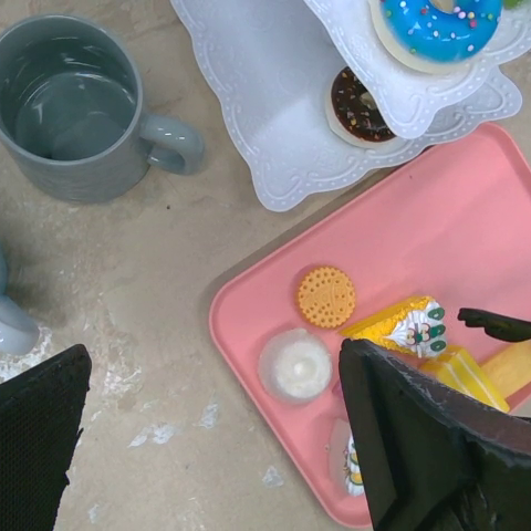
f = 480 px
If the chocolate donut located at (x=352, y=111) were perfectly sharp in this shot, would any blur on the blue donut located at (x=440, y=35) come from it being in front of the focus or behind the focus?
In front of the focus

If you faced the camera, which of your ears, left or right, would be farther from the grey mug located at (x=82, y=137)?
Left

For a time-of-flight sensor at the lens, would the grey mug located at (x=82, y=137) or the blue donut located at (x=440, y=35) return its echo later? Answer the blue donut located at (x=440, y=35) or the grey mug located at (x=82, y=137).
The grey mug

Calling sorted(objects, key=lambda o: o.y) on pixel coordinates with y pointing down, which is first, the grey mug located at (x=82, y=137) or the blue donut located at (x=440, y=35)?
The blue donut

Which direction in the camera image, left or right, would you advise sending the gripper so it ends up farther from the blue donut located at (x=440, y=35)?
Left

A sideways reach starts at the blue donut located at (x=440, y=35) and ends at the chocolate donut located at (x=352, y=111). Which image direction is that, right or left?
Left

